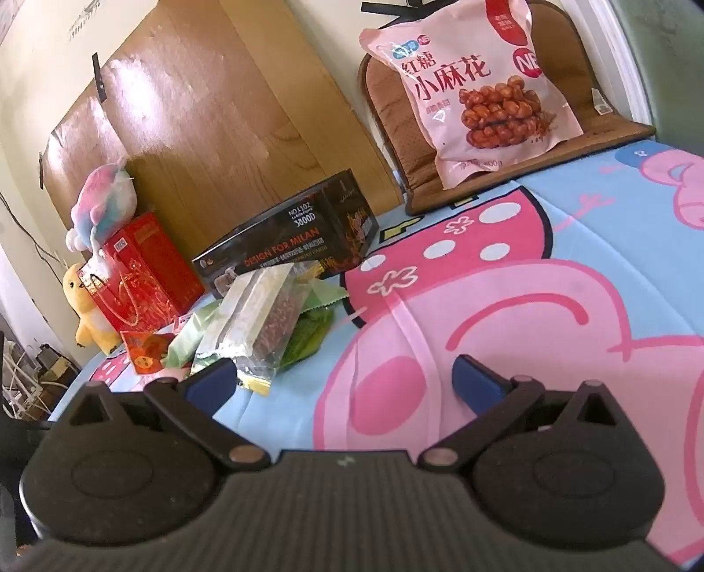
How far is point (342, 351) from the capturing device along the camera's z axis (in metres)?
0.214

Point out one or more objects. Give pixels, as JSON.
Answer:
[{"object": "chair cushion", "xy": [616, 127]}]

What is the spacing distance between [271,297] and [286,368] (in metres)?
0.053

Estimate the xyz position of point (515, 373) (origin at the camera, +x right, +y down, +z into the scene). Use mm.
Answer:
(78, 42, 130)

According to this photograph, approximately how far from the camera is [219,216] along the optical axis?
563 millimetres

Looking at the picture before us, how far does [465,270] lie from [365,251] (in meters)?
0.142

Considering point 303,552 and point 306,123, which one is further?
point 306,123

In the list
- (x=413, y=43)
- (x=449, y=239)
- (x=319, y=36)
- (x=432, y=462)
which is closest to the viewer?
(x=432, y=462)

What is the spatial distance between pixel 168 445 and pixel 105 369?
26.23 inches

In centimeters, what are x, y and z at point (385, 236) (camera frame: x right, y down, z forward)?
(4.8, -5.1, 36.7)

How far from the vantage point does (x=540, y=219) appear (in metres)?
0.220

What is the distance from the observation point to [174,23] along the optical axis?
1.228 ft

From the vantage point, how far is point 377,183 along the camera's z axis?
501 mm

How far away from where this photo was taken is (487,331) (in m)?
0.161

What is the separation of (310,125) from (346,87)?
8.1cm

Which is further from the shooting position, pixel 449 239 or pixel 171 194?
pixel 171 194

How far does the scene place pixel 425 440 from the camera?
0.128 m

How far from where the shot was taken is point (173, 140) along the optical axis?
19.42 inches
